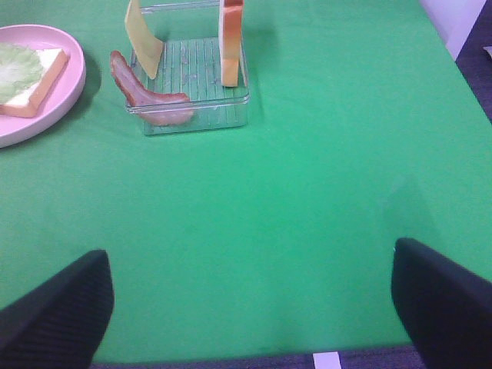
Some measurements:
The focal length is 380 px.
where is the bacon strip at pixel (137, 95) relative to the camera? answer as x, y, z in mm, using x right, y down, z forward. (-118, -81, 418)
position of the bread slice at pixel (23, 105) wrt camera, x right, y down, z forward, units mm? (-251, -73, 439)
